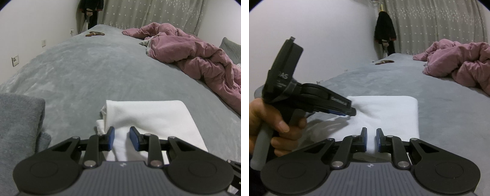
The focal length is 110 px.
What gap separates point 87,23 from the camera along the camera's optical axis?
5.910 feet

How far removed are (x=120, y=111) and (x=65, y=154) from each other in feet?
0.356

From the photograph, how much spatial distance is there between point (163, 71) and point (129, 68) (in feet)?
0.544

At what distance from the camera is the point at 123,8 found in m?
1.673

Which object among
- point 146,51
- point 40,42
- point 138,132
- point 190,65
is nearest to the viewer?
point 138,132

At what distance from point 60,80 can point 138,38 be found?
0.962 meters

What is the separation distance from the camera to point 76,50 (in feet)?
1.255

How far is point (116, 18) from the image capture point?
6.054 ft

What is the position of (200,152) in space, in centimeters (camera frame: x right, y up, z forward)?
(5.6, -3.5, 6.0)

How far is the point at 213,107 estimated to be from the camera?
12.72 inches

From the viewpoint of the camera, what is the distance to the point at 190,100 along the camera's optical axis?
31.2 centimetres

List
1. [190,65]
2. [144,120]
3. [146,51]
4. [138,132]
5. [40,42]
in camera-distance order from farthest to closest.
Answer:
[40,42] → [146,51] → [190,65] → [144,120] → [138,132]

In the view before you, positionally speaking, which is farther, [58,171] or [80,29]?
[80,29]

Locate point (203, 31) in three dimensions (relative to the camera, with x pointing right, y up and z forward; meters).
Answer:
(1.953, 1.771, 1.779)

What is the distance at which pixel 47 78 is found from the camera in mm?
229

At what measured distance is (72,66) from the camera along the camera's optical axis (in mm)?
293

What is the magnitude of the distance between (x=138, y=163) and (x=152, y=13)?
2.609m

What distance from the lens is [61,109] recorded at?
0.179 metres

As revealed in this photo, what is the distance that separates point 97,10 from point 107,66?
2147 millimetres

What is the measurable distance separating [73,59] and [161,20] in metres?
2.439

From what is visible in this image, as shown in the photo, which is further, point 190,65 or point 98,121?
point 190,65

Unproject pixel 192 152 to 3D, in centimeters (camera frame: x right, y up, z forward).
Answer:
(4.9, -3.4, 6.3)

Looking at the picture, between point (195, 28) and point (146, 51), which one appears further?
point (195, 28)
